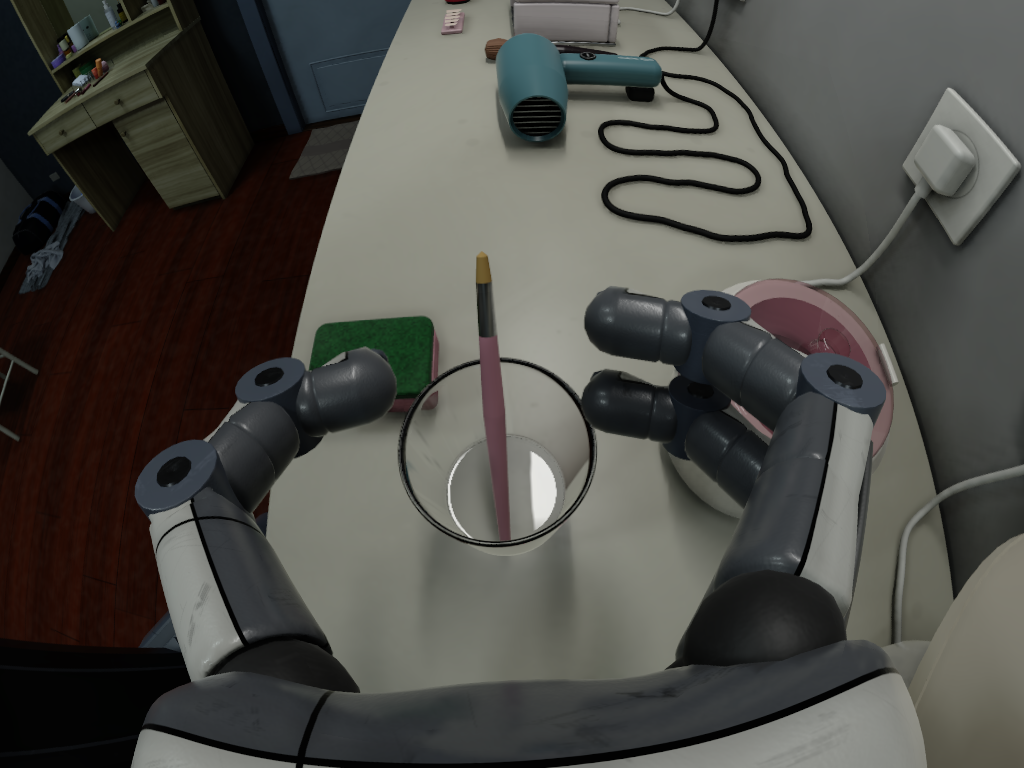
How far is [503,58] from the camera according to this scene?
39.5 cm

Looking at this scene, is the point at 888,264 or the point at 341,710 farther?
the point at 888,264

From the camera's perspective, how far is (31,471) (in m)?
1.135

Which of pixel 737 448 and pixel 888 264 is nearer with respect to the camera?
pixel 737 448

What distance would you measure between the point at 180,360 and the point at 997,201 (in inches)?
72.83

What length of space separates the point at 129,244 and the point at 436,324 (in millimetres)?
2276

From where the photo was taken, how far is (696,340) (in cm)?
9.4

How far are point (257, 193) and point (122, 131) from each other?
700 mm

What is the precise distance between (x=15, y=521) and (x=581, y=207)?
7.371 feet

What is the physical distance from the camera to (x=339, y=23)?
1.439 m

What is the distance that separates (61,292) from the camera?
1.543m

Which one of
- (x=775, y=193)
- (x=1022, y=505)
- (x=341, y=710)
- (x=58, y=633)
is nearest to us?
(x=341, y=710)

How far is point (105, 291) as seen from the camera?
4.938 ft

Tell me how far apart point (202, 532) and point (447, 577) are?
0.204 m

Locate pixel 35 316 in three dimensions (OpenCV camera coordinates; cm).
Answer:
(-245.1, -34.7, 149.4)

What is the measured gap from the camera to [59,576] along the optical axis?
96.9cm

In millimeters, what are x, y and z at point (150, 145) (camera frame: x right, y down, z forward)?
(-1480, -976, 1336)

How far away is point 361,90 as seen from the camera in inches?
69.15

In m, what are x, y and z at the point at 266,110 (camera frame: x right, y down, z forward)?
(-1.153, -1.285, 1.727)

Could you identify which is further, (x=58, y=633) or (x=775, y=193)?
(x=58, y=633)

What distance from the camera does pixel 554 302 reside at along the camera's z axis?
1.062ft

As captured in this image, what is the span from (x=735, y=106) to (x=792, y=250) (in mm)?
246

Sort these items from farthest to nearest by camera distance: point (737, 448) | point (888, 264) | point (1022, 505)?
1. point (888, 264)
2. point (1022, 505)
3. point (737, 448)
